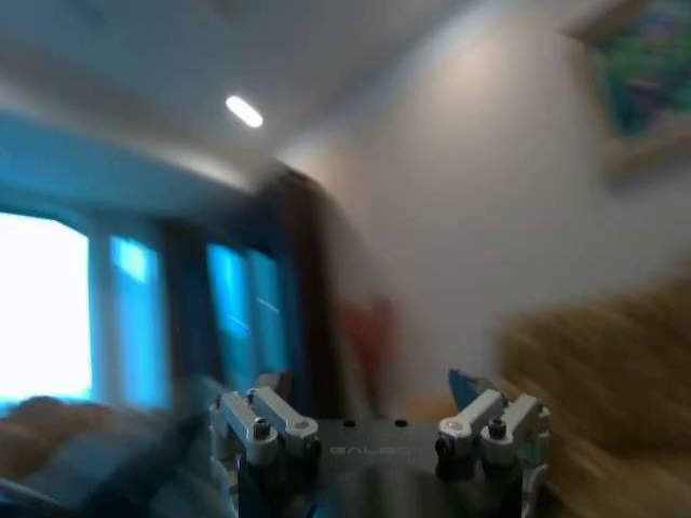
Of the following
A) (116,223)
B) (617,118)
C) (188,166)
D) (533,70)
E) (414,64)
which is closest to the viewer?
(617,118)

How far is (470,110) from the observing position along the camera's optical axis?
203.9cm

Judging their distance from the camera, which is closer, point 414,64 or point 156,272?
point 414,64

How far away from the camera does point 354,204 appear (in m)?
2.48

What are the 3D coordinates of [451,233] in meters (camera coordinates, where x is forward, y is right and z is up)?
(2.060, 0.600, 0.134)

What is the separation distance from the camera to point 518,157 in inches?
73.58

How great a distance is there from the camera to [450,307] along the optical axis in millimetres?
2037

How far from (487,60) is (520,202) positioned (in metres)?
0.65

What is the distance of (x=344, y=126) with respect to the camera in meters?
2.57

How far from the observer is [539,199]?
1798mm

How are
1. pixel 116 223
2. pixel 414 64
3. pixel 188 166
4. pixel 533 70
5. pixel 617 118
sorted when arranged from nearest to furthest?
pixel 617 118
pixel 533 70
pixel 414 64
pixel 188 166
pixel 116 223

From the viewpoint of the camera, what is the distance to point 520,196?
1.85m

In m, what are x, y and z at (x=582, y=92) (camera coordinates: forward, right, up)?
(1.690, 1.128, 0.624)

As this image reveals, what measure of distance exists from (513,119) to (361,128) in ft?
3.29

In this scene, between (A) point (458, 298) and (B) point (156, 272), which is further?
(B) point (156, 272)

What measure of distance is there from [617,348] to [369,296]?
4.452 feet

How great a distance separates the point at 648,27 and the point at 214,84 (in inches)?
90.96

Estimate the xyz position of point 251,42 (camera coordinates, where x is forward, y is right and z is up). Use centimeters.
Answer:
(205.3, -57.9, 97.5)

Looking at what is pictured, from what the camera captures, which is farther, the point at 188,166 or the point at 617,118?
the point at 188,166

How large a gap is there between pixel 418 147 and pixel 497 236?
0.65 meters

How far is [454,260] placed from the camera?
2.04 metres

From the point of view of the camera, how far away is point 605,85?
1.63 metres

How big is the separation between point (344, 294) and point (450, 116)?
1.10 meters
